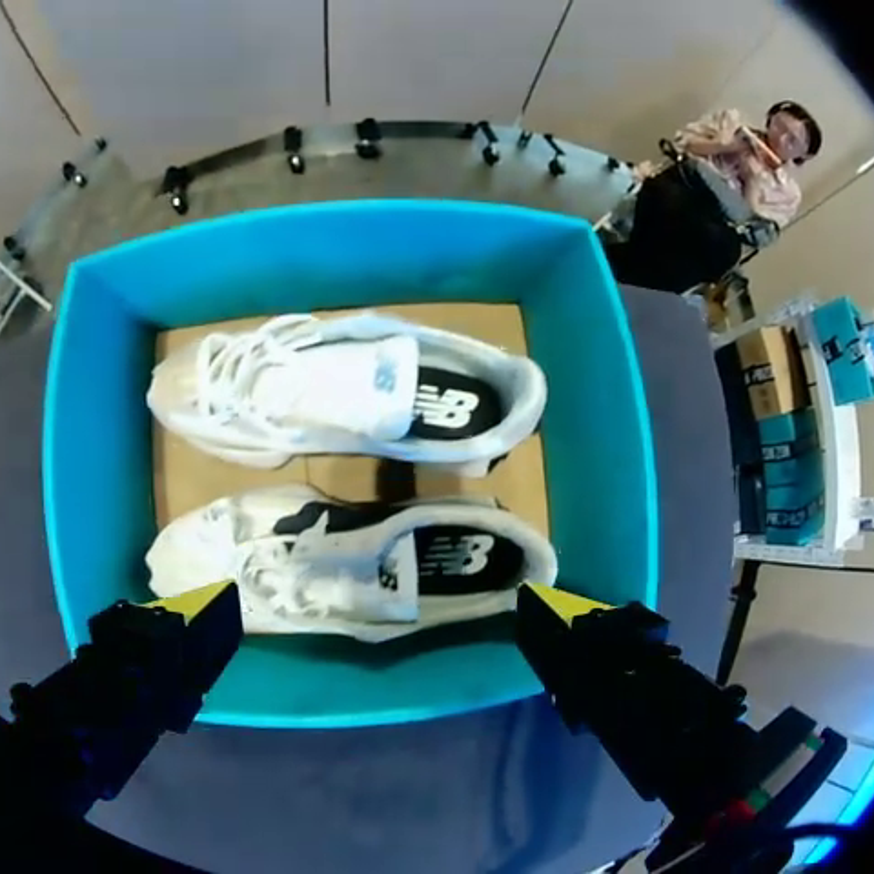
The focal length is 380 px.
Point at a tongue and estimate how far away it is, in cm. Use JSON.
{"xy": [352, 386], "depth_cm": 20.9}
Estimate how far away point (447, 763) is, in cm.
29.4
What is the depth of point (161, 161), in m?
1.03
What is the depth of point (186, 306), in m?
0.28
